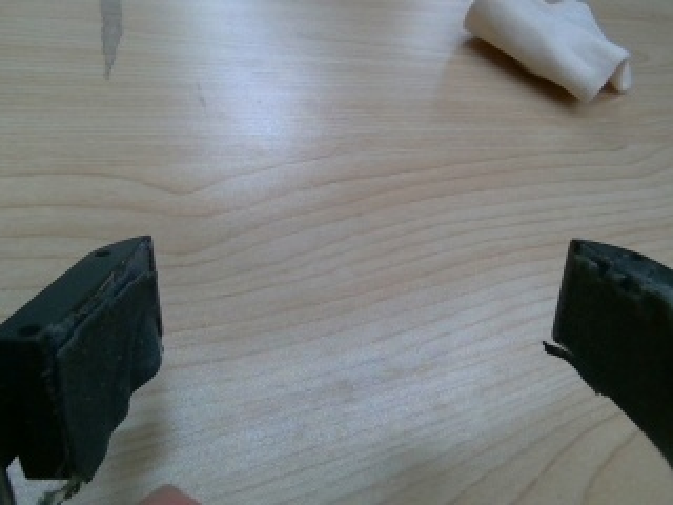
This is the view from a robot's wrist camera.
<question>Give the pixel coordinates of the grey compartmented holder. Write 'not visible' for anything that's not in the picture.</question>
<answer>not visible</answer>
